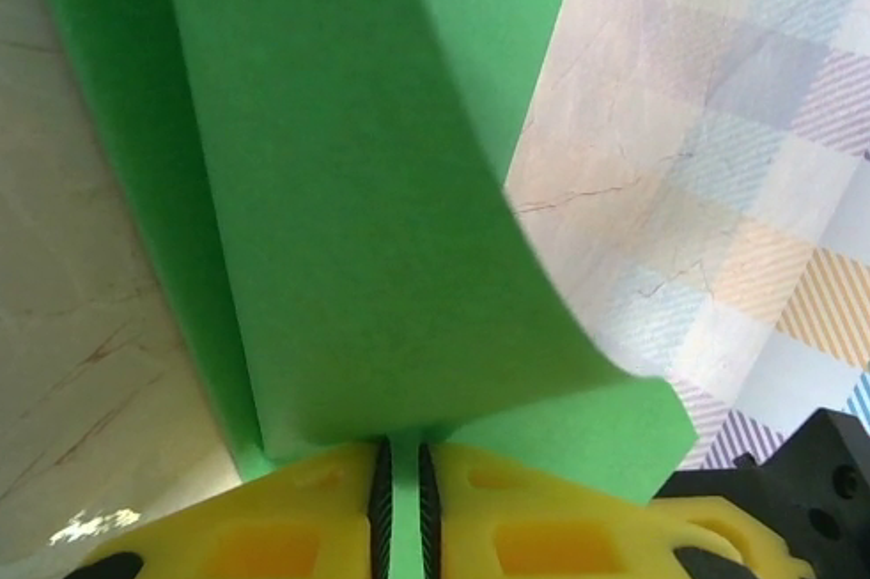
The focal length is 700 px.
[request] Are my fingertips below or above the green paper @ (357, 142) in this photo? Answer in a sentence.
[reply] The fingertips appear below the green paper @ (357, 142) in the photo.
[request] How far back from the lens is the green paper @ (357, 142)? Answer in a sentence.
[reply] The camera is 2.7 inches from the green paper @ (357, 142).
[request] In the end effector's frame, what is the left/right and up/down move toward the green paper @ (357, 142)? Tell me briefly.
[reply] Just 0.2 inches to the left and 1.9 inches up.
